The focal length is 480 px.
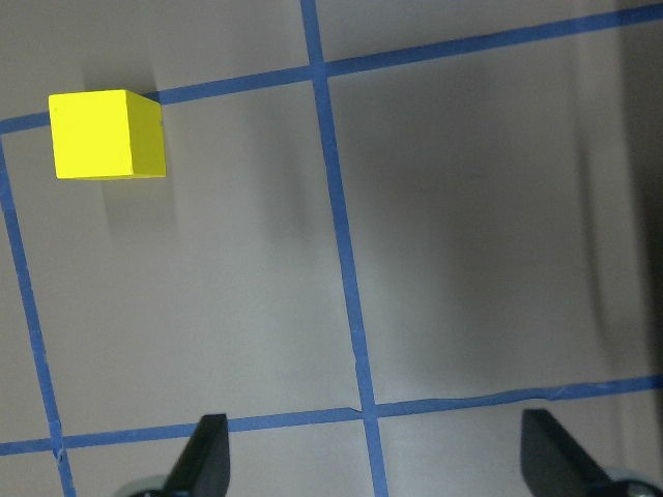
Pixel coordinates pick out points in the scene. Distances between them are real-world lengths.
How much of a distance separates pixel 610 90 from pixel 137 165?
30.6 centimetres

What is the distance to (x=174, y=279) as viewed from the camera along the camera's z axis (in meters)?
0.346

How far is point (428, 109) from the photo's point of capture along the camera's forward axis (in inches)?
12.63

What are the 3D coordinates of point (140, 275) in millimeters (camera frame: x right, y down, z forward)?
(-140, 18, 348)

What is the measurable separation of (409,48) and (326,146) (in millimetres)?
84

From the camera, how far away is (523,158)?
1.050 ft

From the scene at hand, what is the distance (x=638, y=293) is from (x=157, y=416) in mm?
352

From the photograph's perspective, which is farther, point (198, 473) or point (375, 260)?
point (375, 260)

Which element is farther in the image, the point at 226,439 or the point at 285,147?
the point at 285,147

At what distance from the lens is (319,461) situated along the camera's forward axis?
0.352m

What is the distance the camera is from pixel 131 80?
1.095 feet

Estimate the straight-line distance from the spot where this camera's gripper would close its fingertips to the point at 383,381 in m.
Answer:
0.187

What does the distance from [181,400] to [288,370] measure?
84mm

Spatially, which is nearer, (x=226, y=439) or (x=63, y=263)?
(x=226, y=439)

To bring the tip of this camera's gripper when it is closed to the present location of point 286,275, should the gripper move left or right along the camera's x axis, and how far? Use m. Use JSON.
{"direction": "left", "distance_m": 0.046}

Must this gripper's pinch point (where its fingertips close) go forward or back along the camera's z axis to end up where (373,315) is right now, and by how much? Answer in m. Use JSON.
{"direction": "forward", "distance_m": 0.178}

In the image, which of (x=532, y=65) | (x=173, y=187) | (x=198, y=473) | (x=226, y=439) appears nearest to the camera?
(x=198, y=473)

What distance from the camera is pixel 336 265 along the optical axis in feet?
1.104

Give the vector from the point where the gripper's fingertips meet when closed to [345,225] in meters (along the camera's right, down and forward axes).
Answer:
(-0.005, -0.075, 0.173)

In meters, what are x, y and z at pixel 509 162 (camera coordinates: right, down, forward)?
(0.117, -0.059, 0.321)

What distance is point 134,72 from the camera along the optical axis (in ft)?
1.093

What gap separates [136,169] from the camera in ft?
0.966

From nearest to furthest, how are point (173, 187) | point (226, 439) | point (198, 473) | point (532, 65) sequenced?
1. point (198, 473)
2. point (226, 439)
3. point (532, 65)
4. point (173, 187)

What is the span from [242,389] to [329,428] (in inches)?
2.72

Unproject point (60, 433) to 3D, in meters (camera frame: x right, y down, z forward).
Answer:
(-0.209, 0.140, 0.365)

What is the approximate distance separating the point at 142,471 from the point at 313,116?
0.293 metres

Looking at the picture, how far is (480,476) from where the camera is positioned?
344 millimetres
